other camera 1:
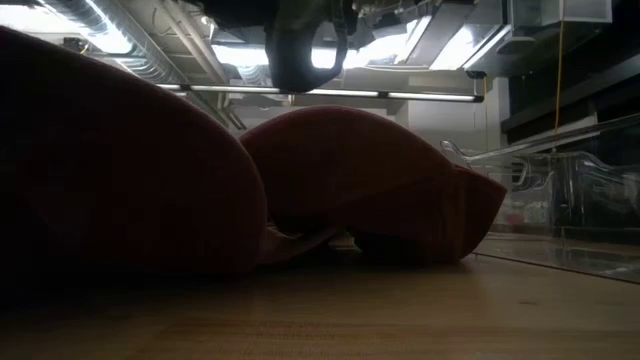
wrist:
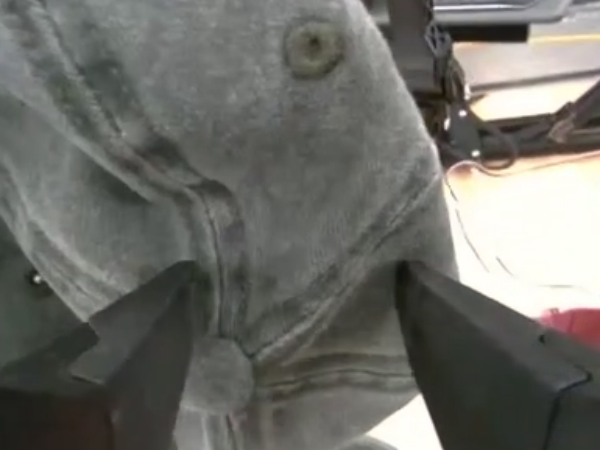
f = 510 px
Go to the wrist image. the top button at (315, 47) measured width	0.4 inches
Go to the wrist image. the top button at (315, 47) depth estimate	3.6 inches
